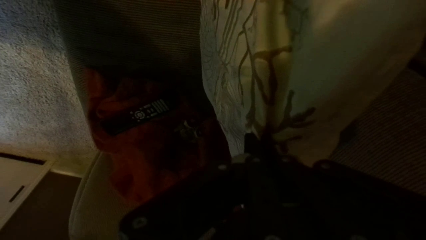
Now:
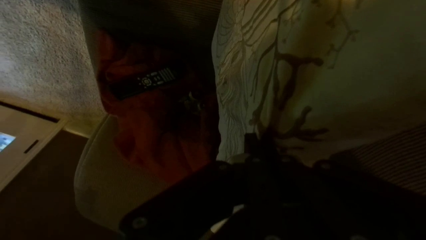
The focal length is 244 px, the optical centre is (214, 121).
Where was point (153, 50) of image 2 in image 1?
[144, 83]
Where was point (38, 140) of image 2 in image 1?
[23, 186]
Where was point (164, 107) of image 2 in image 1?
[160, 138]
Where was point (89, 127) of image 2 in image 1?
[78, 166]
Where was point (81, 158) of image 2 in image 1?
[75, 202]
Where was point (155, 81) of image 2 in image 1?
[149, 113]
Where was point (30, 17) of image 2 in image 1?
[11, 60]
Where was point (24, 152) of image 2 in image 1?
[9, 201]
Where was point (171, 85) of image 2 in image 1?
[165, 116]
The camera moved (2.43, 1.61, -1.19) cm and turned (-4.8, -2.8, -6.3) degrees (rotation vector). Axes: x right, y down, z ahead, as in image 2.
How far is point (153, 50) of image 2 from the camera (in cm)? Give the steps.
In image 1: (144, 83)
Lens distortion: small
Without the rotation = (144, 83) rotated by (4.8, 2.8, 6.3) degrees = (161, 55)
Parallax in x = 161 - 153 = 8 px, too small to triangulate
Estimated depth ≈ 61.0 cm
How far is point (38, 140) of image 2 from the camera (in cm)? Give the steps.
In image 1: (23, 186)
Lens distortion: small
Without the rotation = (23, 186) rotated by (4.8, 2.8, 6.3) degrees = (40, 143)
Parallax in y = 143 - 140 = 3 px, too small to triangulate
Estimated depth ≈ 158.9 cm
